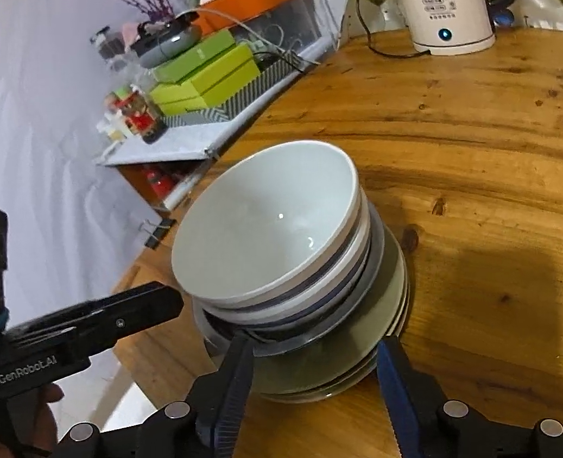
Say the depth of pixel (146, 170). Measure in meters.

It's roughly 1.092 m from the lens.

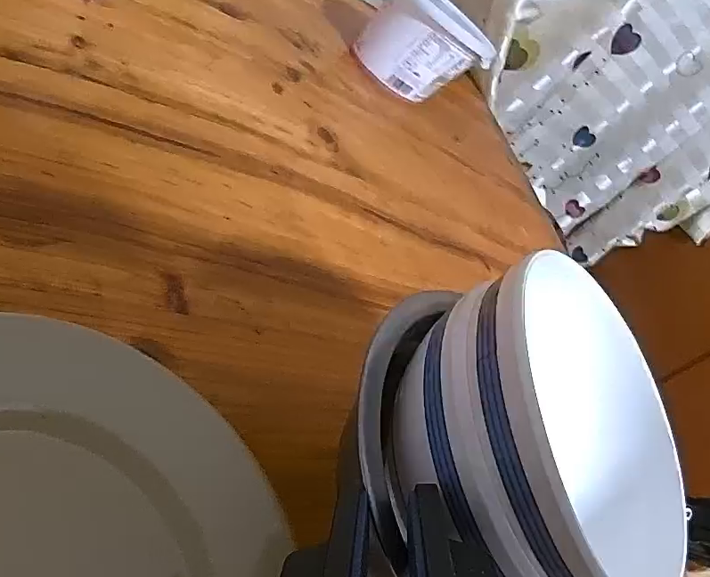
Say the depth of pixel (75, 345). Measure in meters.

It's roughly 0.140 m from the lens.

